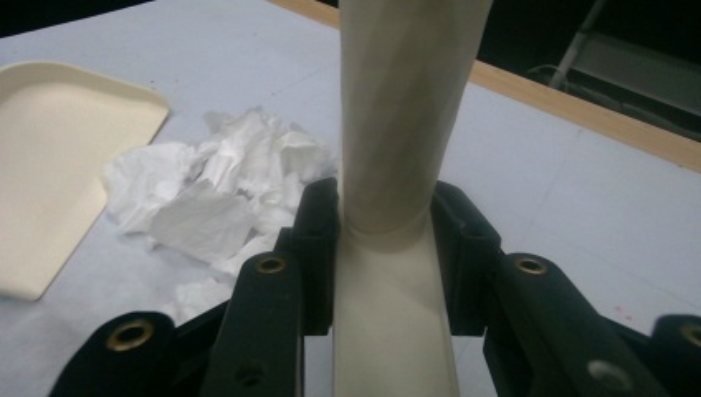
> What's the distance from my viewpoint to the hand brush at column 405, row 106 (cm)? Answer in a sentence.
The hand brush at column 405, row 106 sits 6.6 centimetres from the camera.
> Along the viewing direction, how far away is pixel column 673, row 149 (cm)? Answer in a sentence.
The depth of pixel column 673, row 149 is 34.4 centimetres.
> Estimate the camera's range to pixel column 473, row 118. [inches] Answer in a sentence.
Relative to the camera, pixel column 473, row 118 sits at a depth of 12.9 inches.
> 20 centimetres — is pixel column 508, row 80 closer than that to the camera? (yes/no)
No.
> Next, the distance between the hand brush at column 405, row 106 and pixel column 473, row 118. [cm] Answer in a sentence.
The actual distance between the hand brush at column 405, row 106 and pixel column 473, row 118 is close to 28.5 centimetres.
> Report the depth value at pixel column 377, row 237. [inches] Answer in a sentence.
Measured from the camera, pixel column 377, row 237 is 3.5 inches away.
